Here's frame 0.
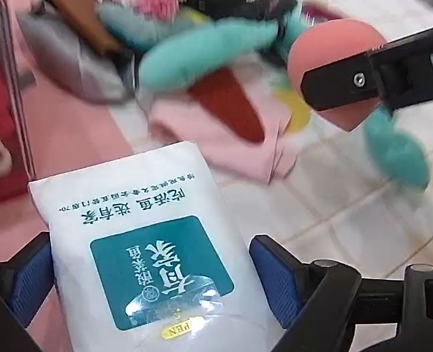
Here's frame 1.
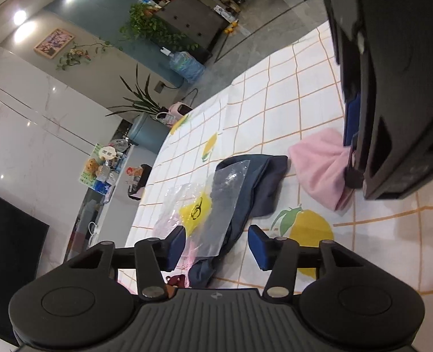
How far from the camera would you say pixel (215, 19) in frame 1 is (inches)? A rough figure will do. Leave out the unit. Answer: 100
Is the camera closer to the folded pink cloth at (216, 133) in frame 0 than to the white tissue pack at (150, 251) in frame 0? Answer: No.
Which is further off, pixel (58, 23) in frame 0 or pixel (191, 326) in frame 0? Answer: pixel (58, 23) in frame 0
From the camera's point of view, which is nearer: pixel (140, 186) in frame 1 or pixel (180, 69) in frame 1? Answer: pixel (140, 186) in frame 1
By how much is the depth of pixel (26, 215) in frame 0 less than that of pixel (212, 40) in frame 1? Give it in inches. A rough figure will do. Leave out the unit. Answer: 87
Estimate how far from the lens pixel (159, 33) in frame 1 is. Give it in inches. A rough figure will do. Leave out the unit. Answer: 80
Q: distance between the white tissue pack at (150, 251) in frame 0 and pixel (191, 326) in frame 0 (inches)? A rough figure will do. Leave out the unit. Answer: 1
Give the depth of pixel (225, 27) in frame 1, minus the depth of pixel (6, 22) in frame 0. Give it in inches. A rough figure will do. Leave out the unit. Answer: 99
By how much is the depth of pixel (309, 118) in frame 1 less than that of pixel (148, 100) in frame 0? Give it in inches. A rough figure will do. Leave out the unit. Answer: 5
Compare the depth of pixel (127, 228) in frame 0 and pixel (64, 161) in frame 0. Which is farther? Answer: pixel (64, 161) in frame 0
